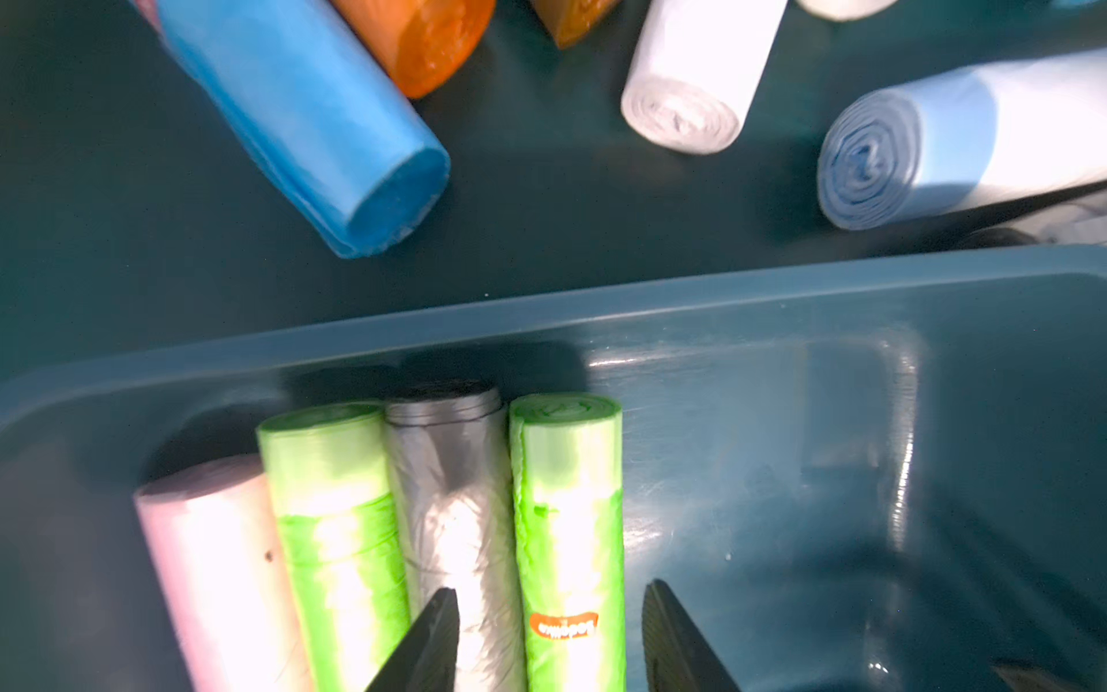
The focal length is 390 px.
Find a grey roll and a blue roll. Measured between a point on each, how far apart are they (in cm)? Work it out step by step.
Grey roll: at (447, 421), depth: about 12.5 cm
Blue roll: at (324, 121), depth: about 10.7 cm
Gap in the image plane: about 8.5 cm
Depth gap = 12.5 - 10.7 = 1.8 cm
Distance = sqrt(gap in the image plane^2 + depth gap^2) = sqrt(8.5^2 + 1.8^2) = 8.7 cm
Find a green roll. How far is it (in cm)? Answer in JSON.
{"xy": [567, 428], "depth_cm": 12.6}
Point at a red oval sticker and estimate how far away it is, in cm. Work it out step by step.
Position in the image: (578, 625)
Edges: (531, 627), (598, 625)
Size in pixels = sqrt((598 - 531)^2 + (627 - 625)^2) = 67 px
Real size: about 2.4 cm
Distance from the camera = focal length * real size / size in pixels = 390 * 2.4 / 67 = 14.0 cm
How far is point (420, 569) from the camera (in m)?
0.130
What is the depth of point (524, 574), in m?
0.138
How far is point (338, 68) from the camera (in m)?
0.107
